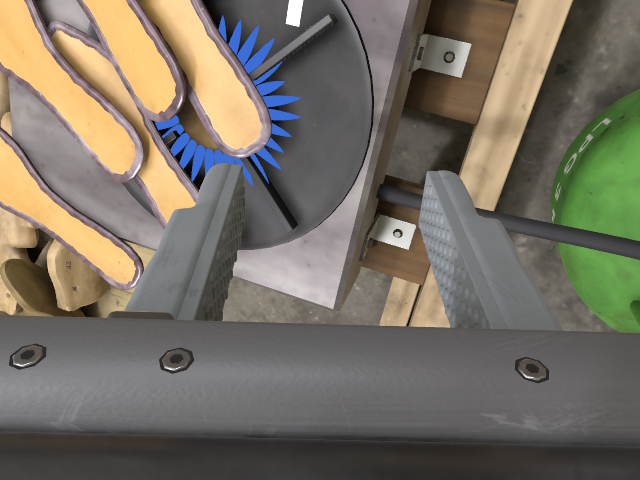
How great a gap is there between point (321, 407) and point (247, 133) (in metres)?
0.33

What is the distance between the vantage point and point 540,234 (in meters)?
0.38

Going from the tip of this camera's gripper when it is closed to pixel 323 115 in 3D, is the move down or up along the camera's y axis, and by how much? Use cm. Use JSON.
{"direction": "up", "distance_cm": 7.7}

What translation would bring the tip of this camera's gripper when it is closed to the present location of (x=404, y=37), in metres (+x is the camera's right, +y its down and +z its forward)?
(0.052, -0.121, 0.174)

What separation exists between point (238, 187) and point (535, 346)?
9.6cm

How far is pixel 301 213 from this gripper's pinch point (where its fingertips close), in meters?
0.24

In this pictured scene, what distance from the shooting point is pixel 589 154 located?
456mm

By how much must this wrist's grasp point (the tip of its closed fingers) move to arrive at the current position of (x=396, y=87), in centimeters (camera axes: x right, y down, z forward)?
(4.9, -9.3, 19.2)

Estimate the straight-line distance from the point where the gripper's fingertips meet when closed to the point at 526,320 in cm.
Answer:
8.0

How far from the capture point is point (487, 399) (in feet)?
0.22

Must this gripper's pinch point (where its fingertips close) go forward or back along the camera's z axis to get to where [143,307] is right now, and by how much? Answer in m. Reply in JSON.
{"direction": "back", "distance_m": 0.065}

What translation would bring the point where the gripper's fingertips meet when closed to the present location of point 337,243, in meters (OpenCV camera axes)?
(0.010, 0.017, 0.243)

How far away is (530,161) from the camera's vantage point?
616mm

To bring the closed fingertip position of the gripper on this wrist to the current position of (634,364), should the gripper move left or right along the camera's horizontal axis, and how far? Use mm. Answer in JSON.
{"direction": "right", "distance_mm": 41}

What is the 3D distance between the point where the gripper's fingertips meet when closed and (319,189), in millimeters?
231

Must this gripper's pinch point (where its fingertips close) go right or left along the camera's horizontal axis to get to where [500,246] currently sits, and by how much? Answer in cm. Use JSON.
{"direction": "right", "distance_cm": 3.9}

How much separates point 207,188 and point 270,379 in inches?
3.32

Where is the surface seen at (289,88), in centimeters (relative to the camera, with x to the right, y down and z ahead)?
(-2.2, -11.1, 37.0)

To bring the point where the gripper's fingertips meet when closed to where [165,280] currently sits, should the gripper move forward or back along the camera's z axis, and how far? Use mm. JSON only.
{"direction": "back", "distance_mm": 58}

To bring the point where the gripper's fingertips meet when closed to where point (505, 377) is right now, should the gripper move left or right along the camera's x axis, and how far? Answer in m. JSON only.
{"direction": "right", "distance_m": 0.022}
